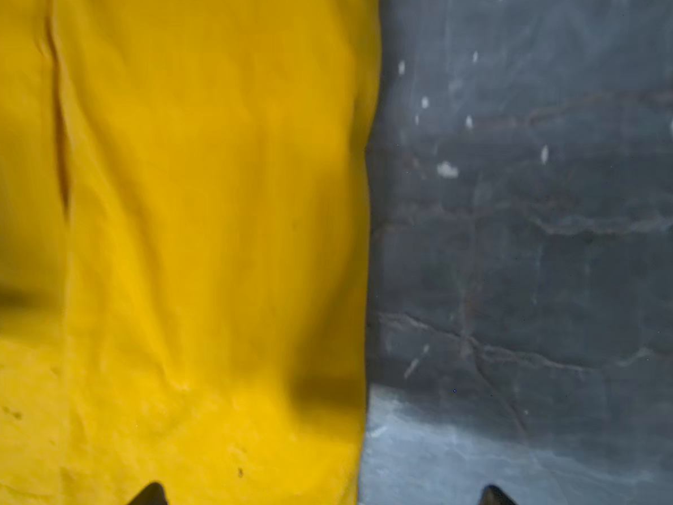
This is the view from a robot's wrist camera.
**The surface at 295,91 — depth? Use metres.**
0.123

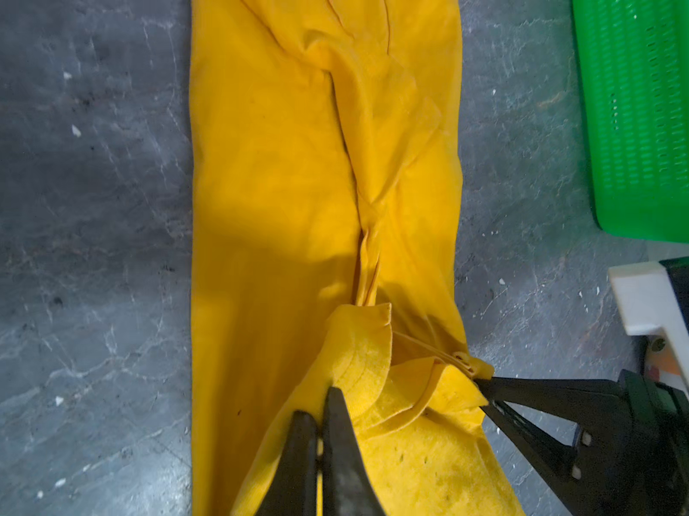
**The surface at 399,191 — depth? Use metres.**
0.202

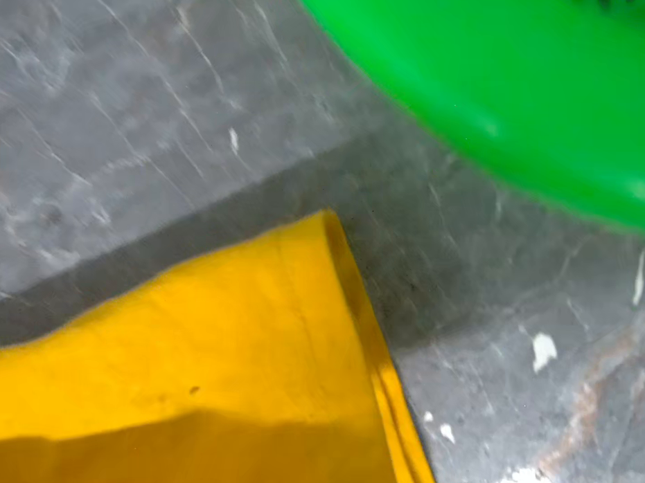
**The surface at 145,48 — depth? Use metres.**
0.159

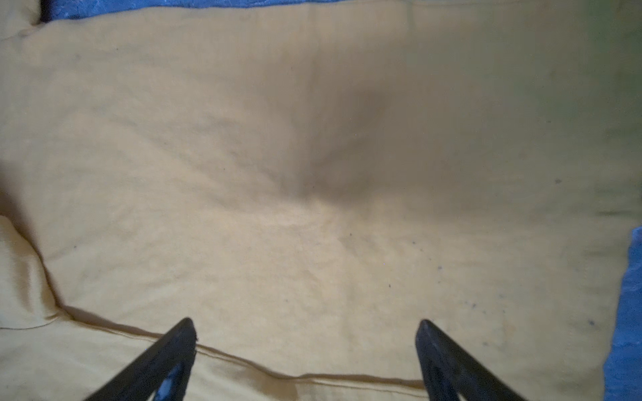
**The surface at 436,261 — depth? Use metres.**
0.156

